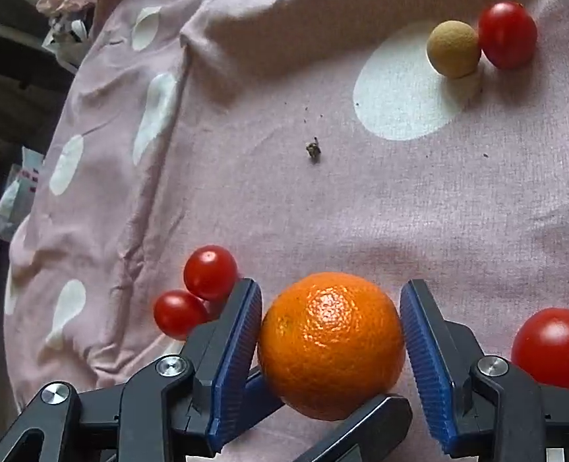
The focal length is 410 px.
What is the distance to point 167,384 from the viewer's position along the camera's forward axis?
7.7cm

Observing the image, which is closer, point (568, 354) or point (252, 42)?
point (568, 354)

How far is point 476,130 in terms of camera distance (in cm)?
15.3

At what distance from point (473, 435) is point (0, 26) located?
147.6 centimetres

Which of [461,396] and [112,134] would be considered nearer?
[461,396]

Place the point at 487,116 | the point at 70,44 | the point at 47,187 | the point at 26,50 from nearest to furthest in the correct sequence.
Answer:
1. the point at 487,116
2. the point at 47,187
3. the point at 70,44
4. the point at 26,50

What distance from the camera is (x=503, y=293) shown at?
12.8 centimetres

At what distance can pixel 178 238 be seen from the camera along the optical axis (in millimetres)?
241

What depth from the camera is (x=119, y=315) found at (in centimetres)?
21.7

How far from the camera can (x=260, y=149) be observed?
22.8 centimetres

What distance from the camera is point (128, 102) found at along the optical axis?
340 millimetres

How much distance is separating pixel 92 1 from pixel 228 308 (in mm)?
687

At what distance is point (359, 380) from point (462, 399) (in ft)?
0.116

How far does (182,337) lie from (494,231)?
6.04 inches

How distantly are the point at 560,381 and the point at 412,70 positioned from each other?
154 mm

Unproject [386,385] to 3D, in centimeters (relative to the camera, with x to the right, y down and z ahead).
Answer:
(2.8, 4.5, 10.7)

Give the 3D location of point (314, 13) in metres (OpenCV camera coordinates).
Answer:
(0.015, -0.123, 0.208)

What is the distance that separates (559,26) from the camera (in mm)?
126

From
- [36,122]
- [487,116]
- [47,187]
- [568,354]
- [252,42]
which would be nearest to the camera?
[568,354]

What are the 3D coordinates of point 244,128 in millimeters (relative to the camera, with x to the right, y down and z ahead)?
(-25, -62, 242)

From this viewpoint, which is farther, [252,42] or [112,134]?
[112,134]

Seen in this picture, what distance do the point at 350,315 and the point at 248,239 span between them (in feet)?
0.372

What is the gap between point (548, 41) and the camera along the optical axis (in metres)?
0.134
